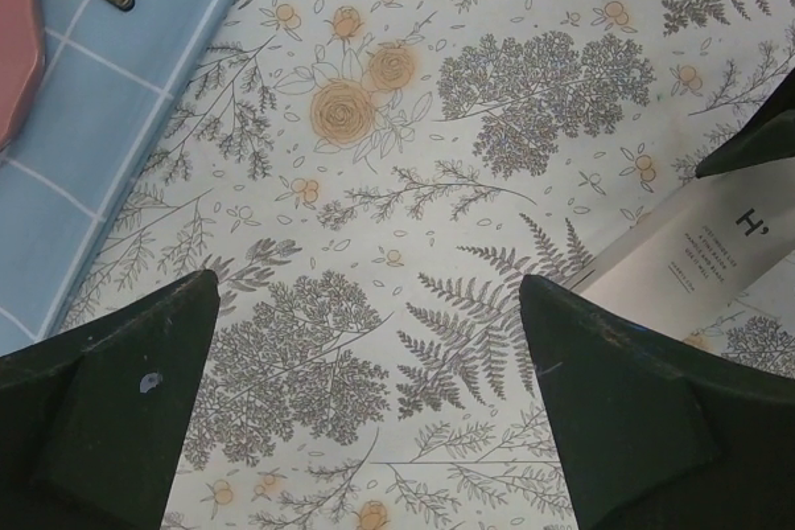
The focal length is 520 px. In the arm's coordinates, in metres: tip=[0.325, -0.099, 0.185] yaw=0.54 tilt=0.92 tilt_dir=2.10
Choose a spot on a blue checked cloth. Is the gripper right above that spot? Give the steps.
Blue checked cloth: pixel (41, 205)
Going straight down, the gripper lands at: (369, 265)
Offset right in the image ≈ -0.201 m
Offset up in the image ≈ 0.036 m
Image right, in the arm's axes = (cos(yaw), sin(yaw)) = (cos(0.54), sin(0.54)) = (0.858, 0.514)
Image up, in the arm's axes = (-sin(yaw), cos(yaw)) = (-0.514, 0.858)
Move = offset right × image right + offset up × image up = -0.201 × (0.858, 0.514) + 0.036 × (-0.514, 0.858) = (-0.191, -0.072) m
New position = tip + move = (0.325, -0.099) + (-0.191, -0.072) = (0.134, -0.171) m
Distance to move = √((-0.191)² + (-0.072)²) = 0.204 m
Lined up (within 0.02 m)? 0.204 ≥ 0.02, so no
